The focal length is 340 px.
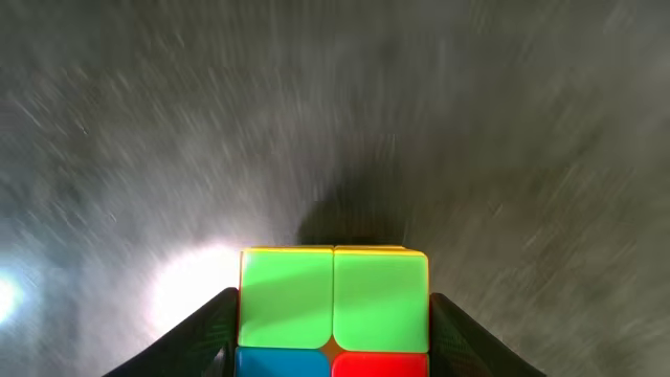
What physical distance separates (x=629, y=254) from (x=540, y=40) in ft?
0.365

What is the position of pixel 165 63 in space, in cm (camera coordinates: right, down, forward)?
(-8.2, -6.3, 16.7)

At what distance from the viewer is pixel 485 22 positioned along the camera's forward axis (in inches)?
6.46

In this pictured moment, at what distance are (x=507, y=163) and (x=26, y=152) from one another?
0.234m

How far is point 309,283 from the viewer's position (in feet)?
0.279

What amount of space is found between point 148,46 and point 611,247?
0.802 ft

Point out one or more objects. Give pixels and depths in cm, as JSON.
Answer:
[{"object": "puzzle cube", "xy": [339, 304], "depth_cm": 8.4}]

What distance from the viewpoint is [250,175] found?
166 millimetres

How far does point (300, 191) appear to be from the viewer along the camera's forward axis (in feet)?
0.543

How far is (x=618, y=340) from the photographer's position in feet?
0.533

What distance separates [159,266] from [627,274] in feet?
0.738

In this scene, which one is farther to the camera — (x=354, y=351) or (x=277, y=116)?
(x=277, y=116)

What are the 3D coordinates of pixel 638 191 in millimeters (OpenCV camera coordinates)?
(146, 0, 163)

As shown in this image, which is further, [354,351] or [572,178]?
[572,178]

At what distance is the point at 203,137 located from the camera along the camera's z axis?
166 millimetres

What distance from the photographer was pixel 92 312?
165mm

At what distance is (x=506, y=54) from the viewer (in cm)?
16.4
